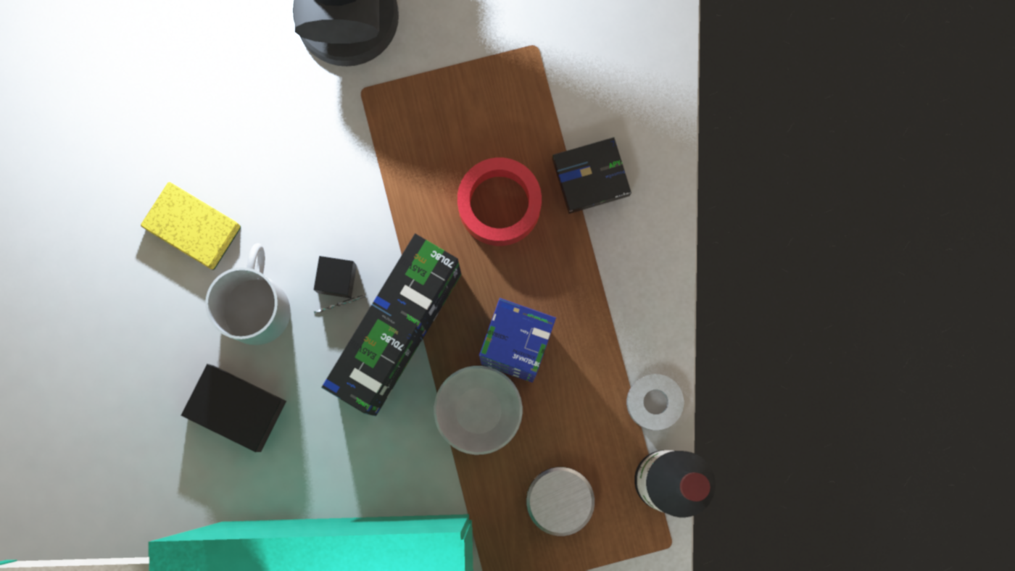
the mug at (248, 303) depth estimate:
1.8 m
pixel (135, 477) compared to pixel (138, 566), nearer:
Pixel (138, 566)
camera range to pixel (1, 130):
1.9 m
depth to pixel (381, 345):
1.7 m
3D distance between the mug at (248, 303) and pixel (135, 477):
0.3 m
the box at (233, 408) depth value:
1.8 m
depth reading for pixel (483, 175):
1.8 m
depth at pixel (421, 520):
1.7 m
